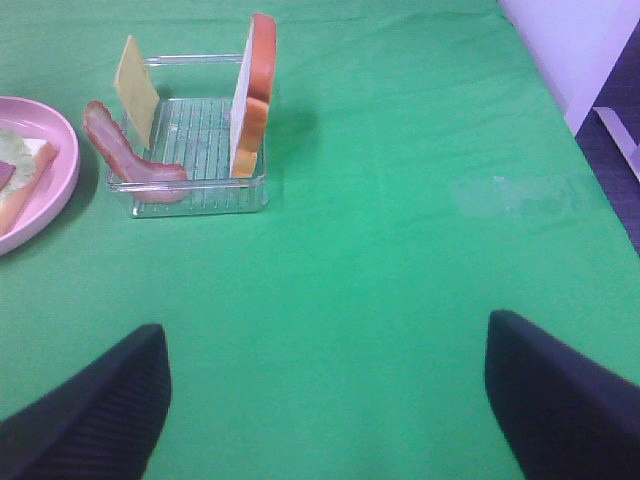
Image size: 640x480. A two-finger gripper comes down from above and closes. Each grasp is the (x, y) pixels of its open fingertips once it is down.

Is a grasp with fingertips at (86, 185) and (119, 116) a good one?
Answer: No

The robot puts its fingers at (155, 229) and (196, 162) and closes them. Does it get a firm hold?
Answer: Yes

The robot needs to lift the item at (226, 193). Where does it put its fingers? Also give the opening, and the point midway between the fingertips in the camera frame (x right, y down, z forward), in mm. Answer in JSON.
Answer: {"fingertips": [[143, 224], [185, 165]], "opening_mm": 77, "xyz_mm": [-141, -26, 457]}

